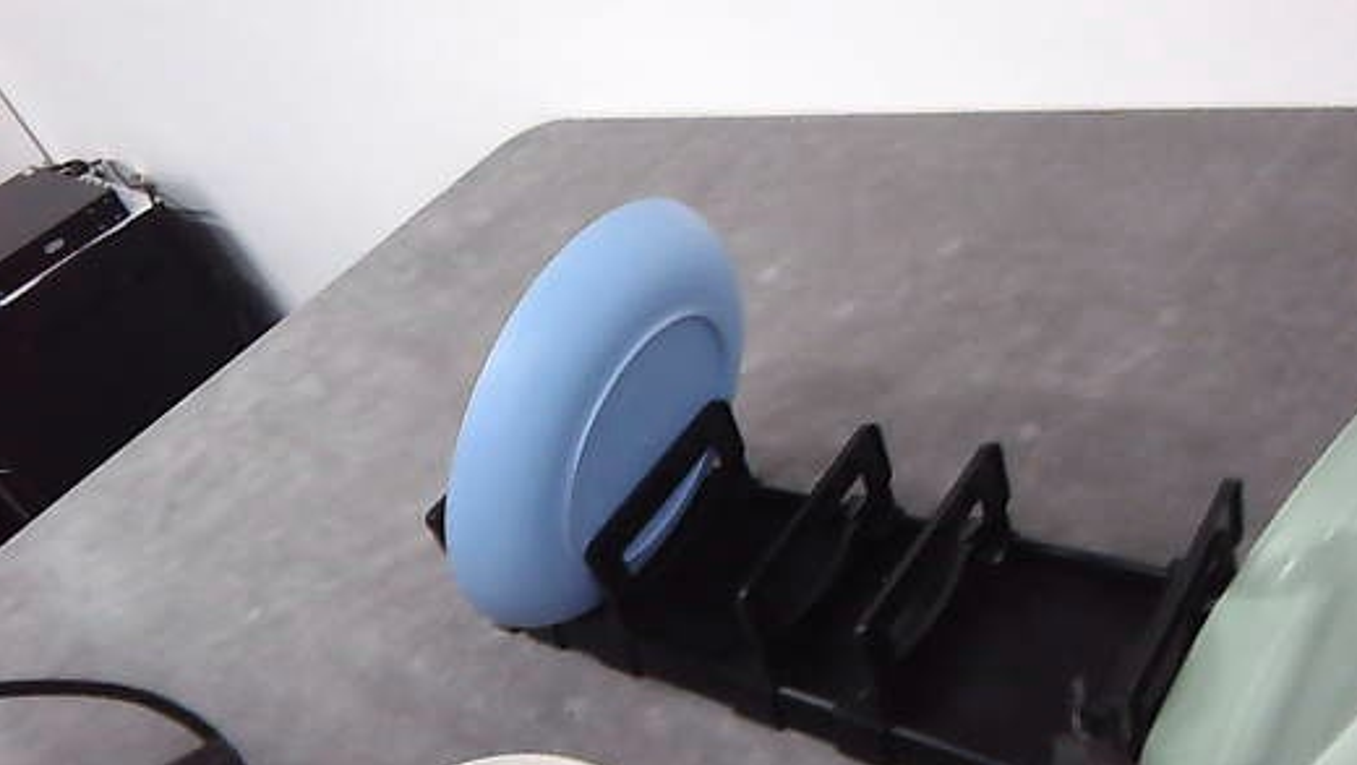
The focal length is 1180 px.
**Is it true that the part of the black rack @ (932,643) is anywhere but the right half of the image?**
No.

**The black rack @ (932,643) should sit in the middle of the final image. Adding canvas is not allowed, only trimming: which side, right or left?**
Left.

